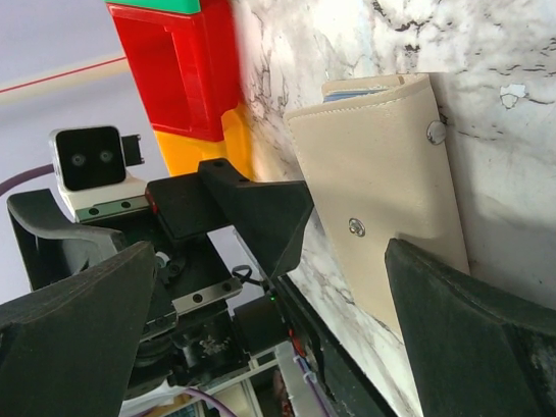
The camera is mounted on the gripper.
Between point (553,172) and point (362,41), the one lying at greater depth is point (362,41).
Of point (62,2) and point (223,366), the shallower in depth is point (223,366).
Measured point to point, point (223,366) and point (356,90) are 38.9 centimeters apart.
Relative to the camera, point (356,90) sits at a depth of 13.7 centimeters.
In this image, the depth of point (285,309) is roughly 48.1 centimeters.
The picture puts point (82,109) at a depth of 62.0 centimeters.
Measured in 3D, the distance from point (362,41) to point (82,109) is 59.0 centimeters.
